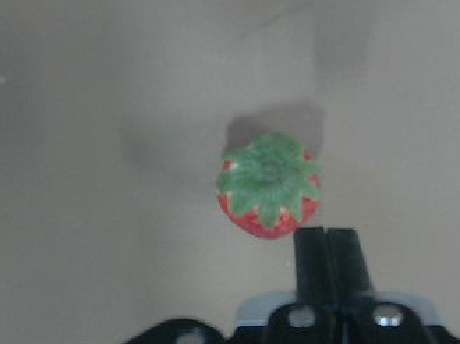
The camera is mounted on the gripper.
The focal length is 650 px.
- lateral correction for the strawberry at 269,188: left
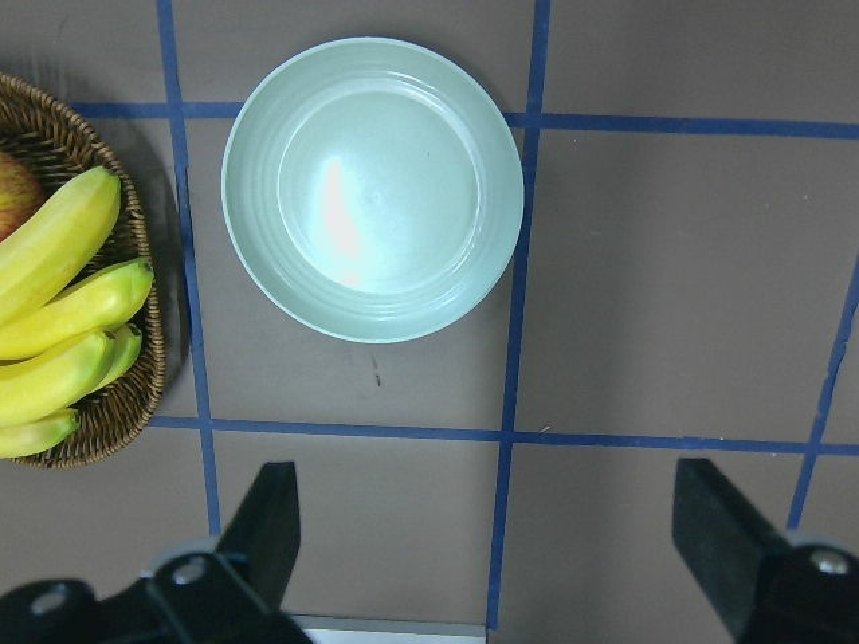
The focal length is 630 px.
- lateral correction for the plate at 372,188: left
